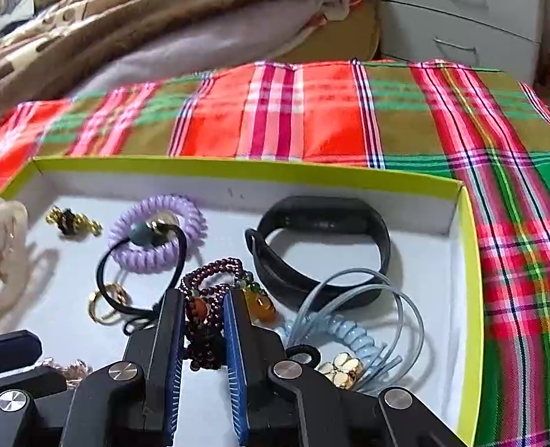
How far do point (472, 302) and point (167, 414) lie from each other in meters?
0.11

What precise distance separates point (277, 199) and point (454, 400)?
4.93 inches

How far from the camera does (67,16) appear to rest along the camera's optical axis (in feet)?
2.65

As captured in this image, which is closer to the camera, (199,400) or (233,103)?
(199,400)

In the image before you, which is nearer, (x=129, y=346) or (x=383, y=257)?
(x=129, y=346)

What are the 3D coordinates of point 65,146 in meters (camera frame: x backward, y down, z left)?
(-0.276, -0.069, 0.183)

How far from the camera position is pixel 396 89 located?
0.25 m

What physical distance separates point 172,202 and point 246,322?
0.12 m

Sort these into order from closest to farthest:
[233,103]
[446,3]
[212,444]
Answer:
[212,444] → [233,103] → [446,3]

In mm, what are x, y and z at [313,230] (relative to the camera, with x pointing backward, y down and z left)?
(-176, 4, -19)

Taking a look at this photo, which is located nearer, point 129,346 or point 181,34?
point 129,346

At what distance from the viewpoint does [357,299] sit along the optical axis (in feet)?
0.47

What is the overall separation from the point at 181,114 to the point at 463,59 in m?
0.69

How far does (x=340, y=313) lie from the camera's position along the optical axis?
0.15m

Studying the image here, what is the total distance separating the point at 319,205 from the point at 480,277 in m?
0.08

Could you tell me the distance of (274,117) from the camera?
242 mm

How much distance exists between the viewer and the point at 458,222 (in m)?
0.15

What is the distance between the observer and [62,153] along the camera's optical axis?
0.27 meters

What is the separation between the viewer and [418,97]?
245mm

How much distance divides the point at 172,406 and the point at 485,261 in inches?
6.13

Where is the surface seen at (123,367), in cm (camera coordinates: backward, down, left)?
(-7.4, 3.4, 3.4)

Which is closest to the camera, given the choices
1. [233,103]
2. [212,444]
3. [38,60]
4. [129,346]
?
[129,346]

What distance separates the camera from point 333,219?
167mm
